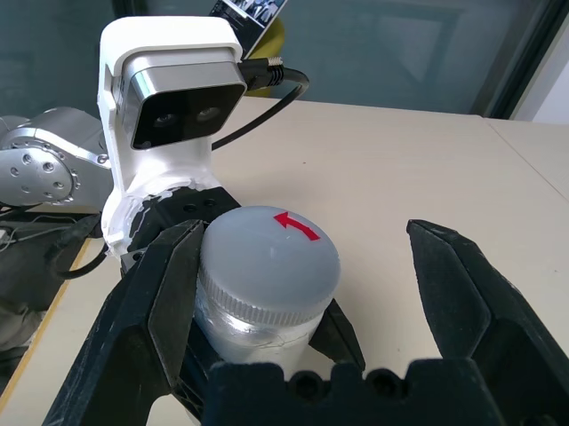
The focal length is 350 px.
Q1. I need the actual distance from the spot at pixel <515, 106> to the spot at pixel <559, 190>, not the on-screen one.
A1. It comes to 132 cm.

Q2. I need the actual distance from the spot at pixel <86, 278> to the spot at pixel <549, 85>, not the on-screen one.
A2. It comes to 177 cm.

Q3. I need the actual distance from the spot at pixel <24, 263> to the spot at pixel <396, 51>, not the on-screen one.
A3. It comes to 152 cm.

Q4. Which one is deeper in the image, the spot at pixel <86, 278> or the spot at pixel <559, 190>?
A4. It's the spot at pixel <559, 190>.

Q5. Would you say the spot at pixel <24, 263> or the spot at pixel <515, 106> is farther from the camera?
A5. Farther: the spot at pixel <515, 106>

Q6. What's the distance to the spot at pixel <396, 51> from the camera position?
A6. I'd say 123 cm.

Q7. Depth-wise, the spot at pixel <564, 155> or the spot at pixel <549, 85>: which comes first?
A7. The spot at pixel <564, 155>, by the look of it.

